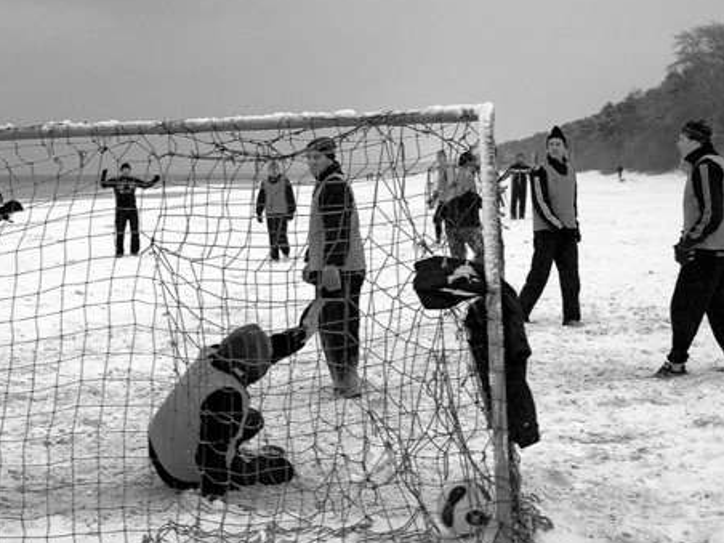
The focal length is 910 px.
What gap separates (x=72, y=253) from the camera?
51.1 ft

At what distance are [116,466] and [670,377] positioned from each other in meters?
3.75

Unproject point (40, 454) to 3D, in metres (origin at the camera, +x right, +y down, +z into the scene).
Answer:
(-1.85, 1.05, 5.16)

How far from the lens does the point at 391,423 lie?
527 cm

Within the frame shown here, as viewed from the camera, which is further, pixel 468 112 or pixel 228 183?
pixel 228 183

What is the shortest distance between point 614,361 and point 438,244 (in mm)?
2808

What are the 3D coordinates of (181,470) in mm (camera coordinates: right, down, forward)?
(-880, 970, 4392)

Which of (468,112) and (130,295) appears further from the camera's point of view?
(130,295)

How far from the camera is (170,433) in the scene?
4.36 m

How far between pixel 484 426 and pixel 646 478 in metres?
1.08

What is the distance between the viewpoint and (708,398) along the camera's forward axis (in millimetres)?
5686

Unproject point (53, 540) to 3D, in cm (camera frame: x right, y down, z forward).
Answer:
(-139, 121, 403)

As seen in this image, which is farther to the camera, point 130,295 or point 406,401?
point 130,295

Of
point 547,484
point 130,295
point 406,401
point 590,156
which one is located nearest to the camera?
point 547,484

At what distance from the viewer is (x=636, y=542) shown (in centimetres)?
378

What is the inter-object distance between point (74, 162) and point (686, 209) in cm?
404

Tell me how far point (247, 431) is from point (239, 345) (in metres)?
0.49

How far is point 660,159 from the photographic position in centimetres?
5631

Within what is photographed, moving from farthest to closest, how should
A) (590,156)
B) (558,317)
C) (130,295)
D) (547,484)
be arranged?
(590,156), (130,295), (558,317), (547,484)

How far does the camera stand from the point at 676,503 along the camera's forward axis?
4145mm

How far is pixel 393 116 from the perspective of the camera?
3955 mm

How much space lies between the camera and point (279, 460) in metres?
4.52

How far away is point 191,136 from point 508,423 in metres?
1.93
